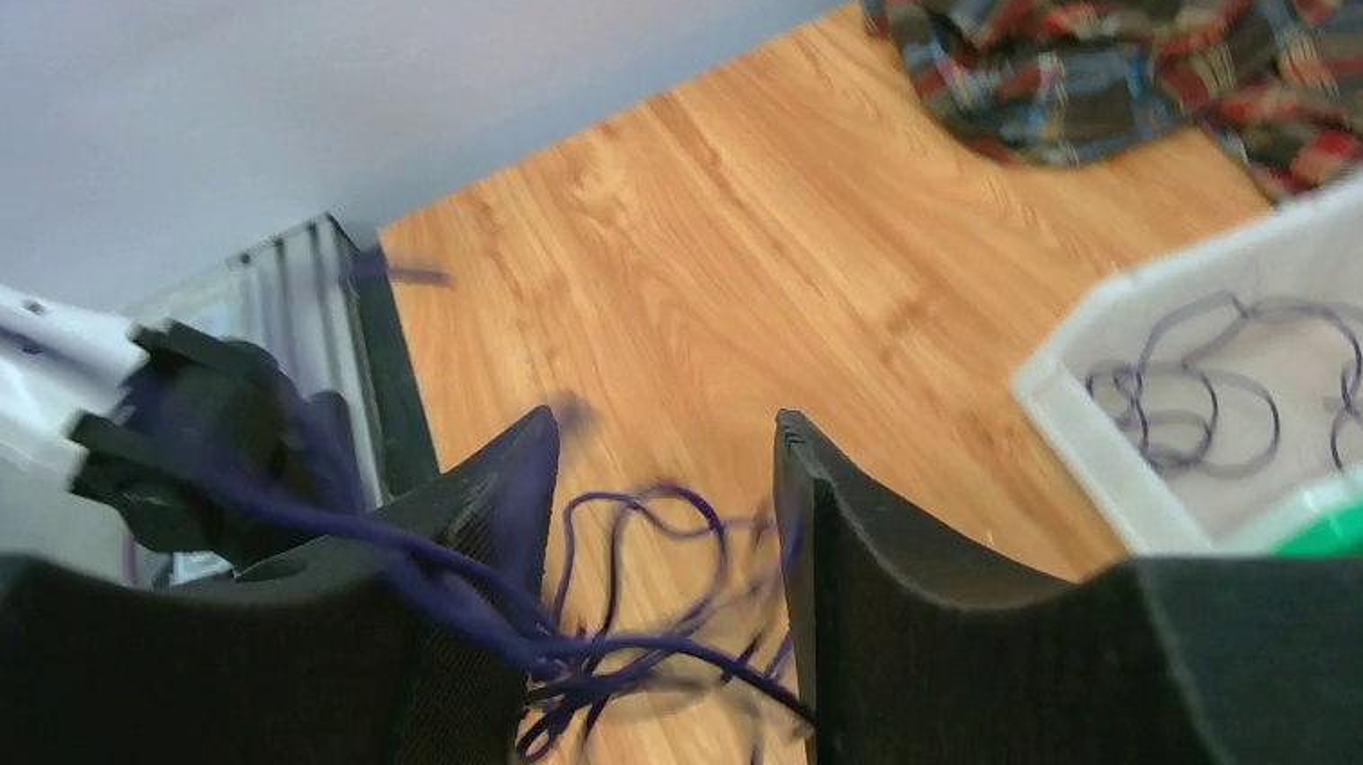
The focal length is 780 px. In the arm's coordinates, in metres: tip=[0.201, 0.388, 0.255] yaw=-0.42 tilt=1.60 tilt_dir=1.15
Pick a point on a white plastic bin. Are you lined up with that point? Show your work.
White plastic bin: pixel (1360, 247)
Spot straight below the gripper: (803, 748)
Gap right in the picture ≈ 0.279 m
Gap up in the picture ≈ 0.179 m
Picture right, in the arm's axes = (cos(yaw), sin(yaw)) = (cos(-0.42), sin(-0.42)) = (0.913, -0.408)
Picture up, in the arm's axes = (-sin(yaw), cos(yaw)) = (0.408, 0.913)
Move = gap right × picture right + gap up × picture up = 0.279 × (0.913, -0.408) + 0.179 × (0.408, 0.913) = (0.328, 0.050) m
New position = tip + move = (0.201, 0.388) + (0.328, 0.050) = (0.529, 0.438) m
Length of the move = √(0.328² + 0.050²) = 0.332 m
Lined up (within 0.02 m)? 0.332 ≥ 0.02, so no
